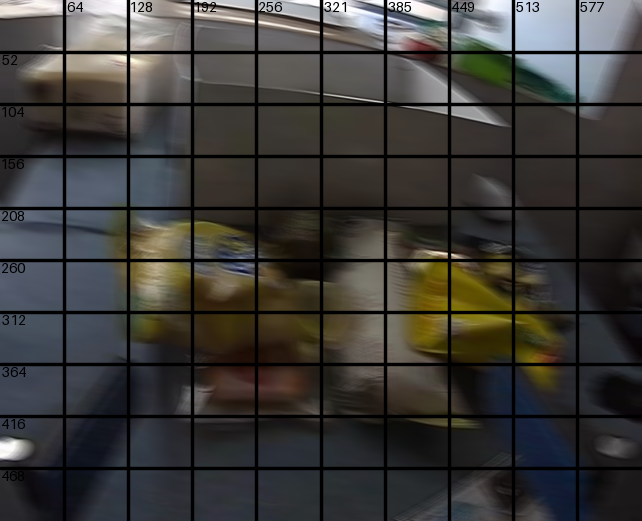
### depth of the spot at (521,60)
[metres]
0.83m

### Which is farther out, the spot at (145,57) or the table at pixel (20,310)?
the spot at (145,57)

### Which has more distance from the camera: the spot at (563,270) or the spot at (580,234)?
the spot at (580,234)

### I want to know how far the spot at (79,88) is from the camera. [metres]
0.34m

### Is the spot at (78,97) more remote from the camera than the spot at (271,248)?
yes

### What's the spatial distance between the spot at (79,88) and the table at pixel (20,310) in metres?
0.25m

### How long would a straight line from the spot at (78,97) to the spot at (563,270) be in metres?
0.55m

